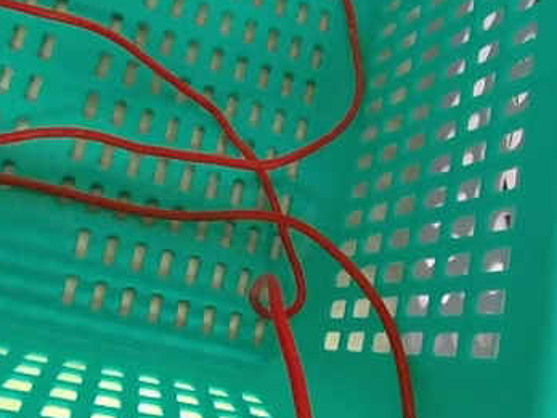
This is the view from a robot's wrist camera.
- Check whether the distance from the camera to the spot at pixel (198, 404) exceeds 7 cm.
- yes
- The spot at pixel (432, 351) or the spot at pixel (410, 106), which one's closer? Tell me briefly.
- The spot at pixel (432, 351).
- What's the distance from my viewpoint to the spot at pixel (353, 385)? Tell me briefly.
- 18.1 cm or so.
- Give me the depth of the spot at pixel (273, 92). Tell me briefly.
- About 23.8 cm from the camera.
